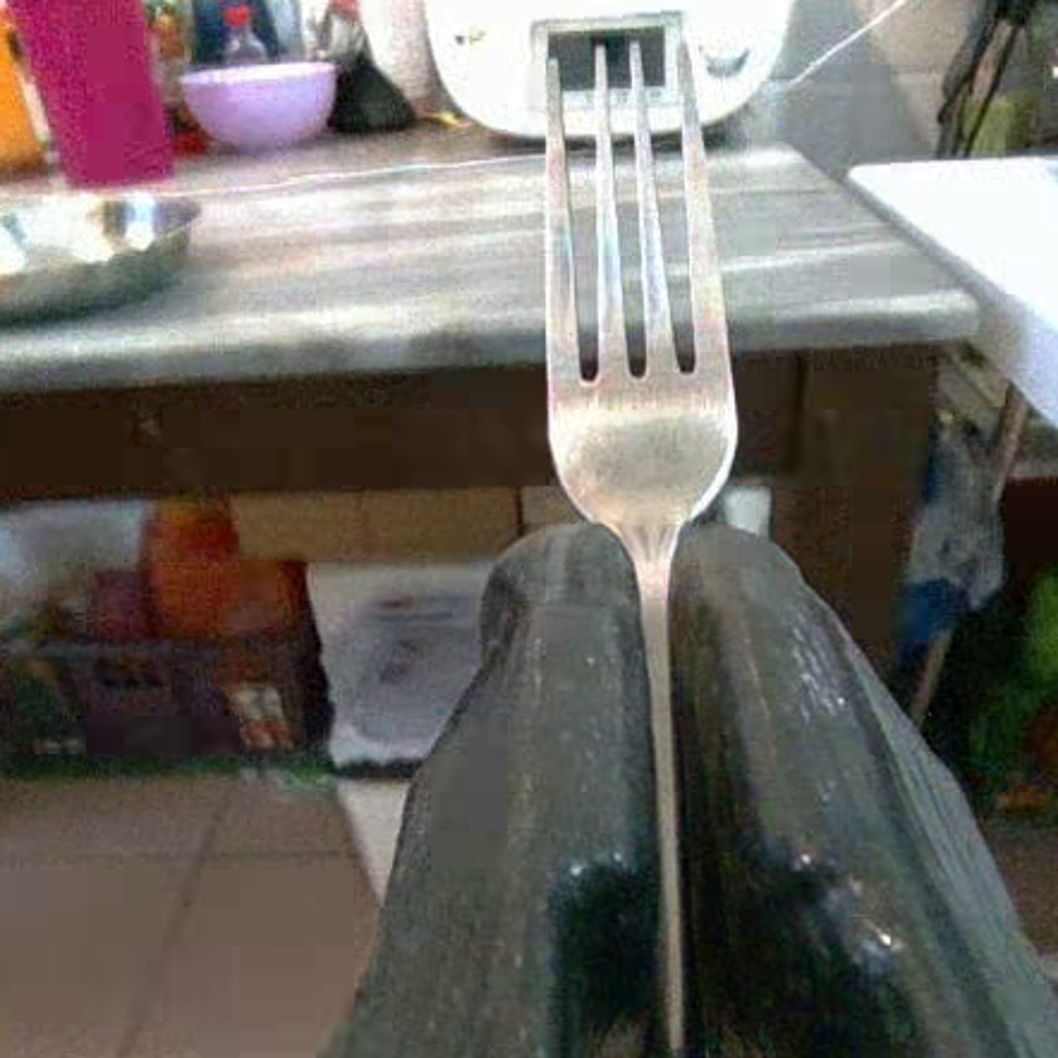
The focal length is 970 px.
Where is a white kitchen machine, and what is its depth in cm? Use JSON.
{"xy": [506, 10], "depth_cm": 78.7}
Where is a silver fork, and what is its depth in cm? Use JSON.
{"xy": [645, 446], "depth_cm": 11.8}
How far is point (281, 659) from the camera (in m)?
1.124
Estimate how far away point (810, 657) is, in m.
0.071
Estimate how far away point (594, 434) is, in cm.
12.0
